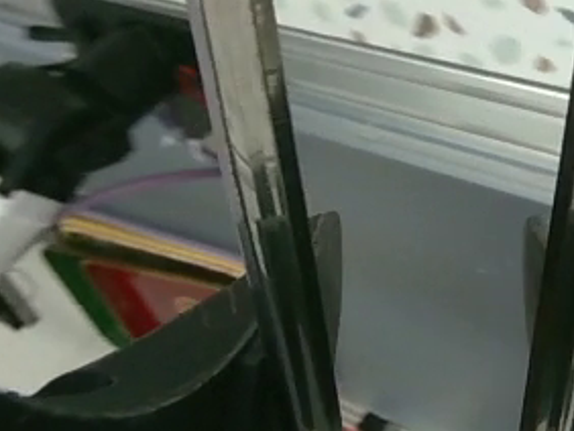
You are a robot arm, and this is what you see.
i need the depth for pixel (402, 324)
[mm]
About 695mm
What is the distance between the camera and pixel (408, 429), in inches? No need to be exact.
About 34in
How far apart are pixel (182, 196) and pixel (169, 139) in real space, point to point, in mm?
About 80mm
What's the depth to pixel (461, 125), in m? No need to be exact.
About 0.47m
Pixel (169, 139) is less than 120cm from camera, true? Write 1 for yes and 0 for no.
1
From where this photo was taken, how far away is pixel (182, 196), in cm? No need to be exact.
About 77cm
